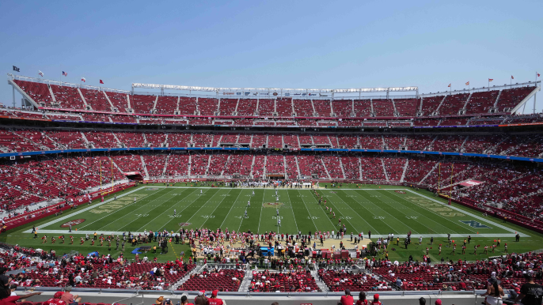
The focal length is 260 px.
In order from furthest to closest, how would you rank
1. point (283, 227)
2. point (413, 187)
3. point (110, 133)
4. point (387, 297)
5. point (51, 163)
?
point (110, 133) → point (413, 187) → point (51, 163) → point (283, 227) → point (387, 297)

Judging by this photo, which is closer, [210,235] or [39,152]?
[210,235]

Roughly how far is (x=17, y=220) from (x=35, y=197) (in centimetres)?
556

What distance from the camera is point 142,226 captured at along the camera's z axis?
2628 cm

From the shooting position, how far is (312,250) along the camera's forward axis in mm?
20844

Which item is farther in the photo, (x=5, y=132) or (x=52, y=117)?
(x=52, y=117)

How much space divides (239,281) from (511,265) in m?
17.0

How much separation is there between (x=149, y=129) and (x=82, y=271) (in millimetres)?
51251

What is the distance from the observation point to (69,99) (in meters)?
55.8

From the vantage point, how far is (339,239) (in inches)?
944

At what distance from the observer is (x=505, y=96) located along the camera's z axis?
52.5m

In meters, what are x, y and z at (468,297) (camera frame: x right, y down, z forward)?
(6.46, 4.77, 8.59)

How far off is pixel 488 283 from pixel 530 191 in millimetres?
35764

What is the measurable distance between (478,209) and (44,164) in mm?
60229

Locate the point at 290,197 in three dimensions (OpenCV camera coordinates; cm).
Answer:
(277, 678, 3894)

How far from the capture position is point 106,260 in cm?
1778

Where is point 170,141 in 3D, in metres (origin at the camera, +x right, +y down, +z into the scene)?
(-22.86, -2.42, 59.25)

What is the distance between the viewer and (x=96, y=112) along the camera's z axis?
5772 cm

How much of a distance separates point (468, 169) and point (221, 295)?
49.0 metres

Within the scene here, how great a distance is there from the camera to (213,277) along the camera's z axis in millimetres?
13938

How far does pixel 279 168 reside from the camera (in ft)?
180

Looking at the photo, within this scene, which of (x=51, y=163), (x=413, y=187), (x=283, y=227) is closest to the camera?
(x=283, y=227)

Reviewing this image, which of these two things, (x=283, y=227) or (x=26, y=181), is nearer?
(x=283, y=227)
